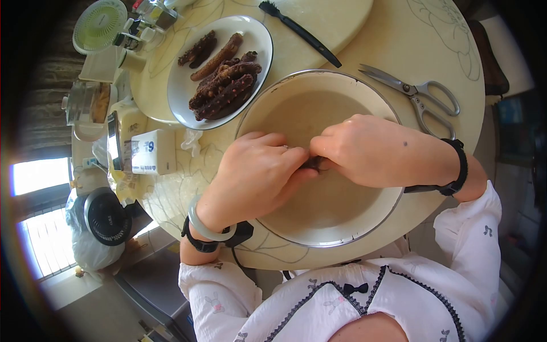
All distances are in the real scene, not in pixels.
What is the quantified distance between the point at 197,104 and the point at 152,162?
0.184m

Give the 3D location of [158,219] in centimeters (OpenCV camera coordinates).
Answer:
(-32.5, 13.8, 37.3)

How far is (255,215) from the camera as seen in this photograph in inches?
7.18

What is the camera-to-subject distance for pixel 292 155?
0.180 m

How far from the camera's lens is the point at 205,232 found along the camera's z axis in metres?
0.179

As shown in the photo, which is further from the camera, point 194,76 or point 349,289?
point 194,76

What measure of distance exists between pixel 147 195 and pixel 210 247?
31.8 cm

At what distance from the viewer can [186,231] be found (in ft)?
0.685

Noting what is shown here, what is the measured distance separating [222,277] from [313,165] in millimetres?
234

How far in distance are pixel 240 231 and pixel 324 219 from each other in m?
0.125

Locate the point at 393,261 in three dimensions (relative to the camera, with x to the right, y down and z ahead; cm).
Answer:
(18.4, 15.1, 20.9)

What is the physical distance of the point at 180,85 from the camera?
0.240m

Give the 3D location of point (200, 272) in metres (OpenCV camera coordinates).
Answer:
(-0.130, 0.170, 0.227)

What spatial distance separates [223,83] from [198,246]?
0.729 ft

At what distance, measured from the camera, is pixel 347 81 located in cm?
16.8

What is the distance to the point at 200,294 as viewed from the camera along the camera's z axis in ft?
0.676

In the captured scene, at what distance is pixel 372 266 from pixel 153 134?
1.554 feet

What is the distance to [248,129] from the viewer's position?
0.692 feet

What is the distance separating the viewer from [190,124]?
22.0cm
